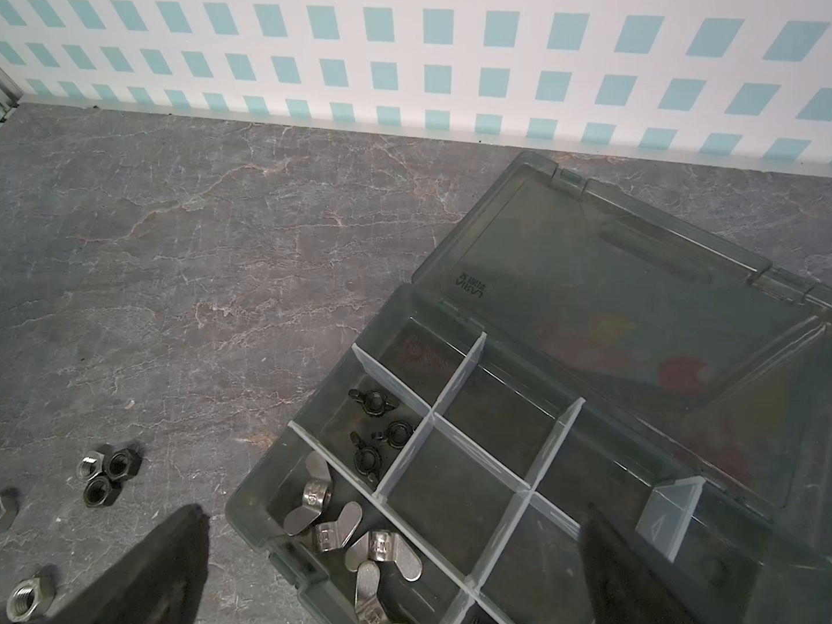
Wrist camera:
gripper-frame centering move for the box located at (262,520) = left by 3.7 inches and down by 6.1 inches
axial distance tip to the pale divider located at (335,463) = 4.6 inches
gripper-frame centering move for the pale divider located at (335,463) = left by 1.5 inches and down by 3.9 inches
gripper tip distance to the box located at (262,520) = 8.6 inches
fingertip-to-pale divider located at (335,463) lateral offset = left by 1.5 inches
